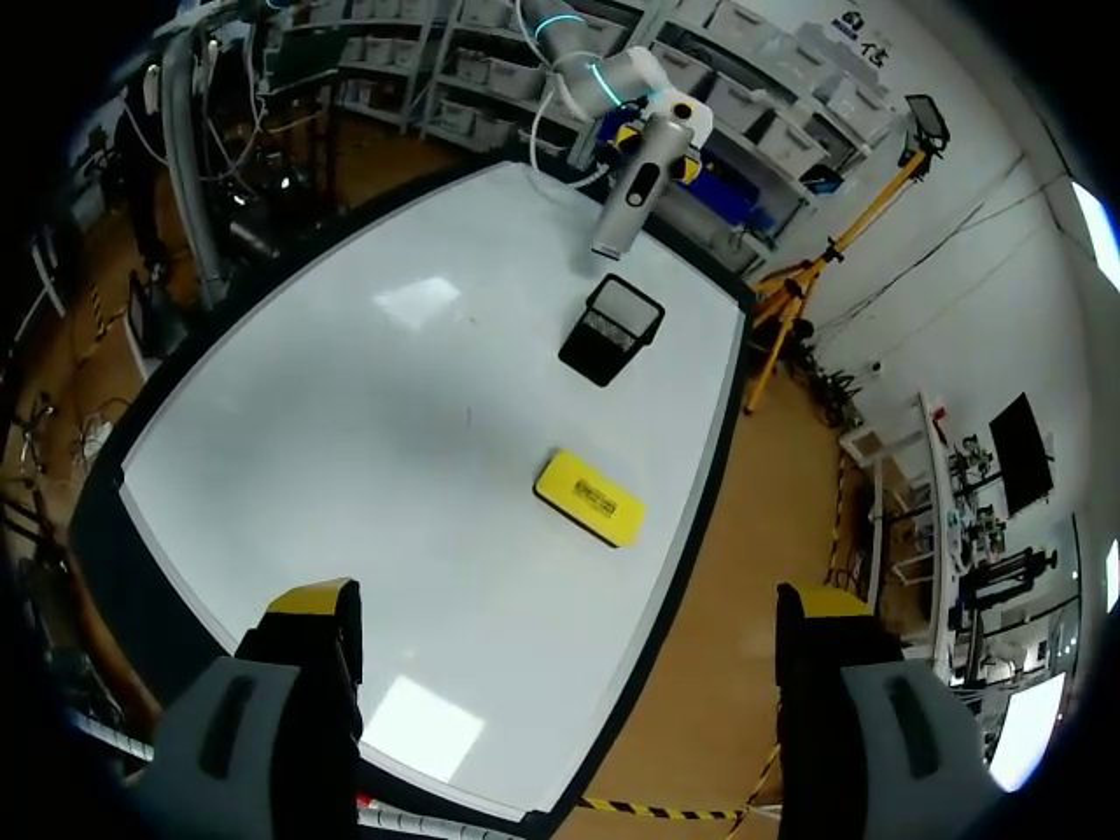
Q1. Measure the yellow eraser for me, longest side. Reply in plain English.
A1. Lengthwise, the yellow eraser comes in at around 11.0cm.

Q2. Tell me the distance from the camera to the yellow eraser. Reply in plain English.
A2. From the viewpoint of this photo, the yellow eraser is 34.5cm away.

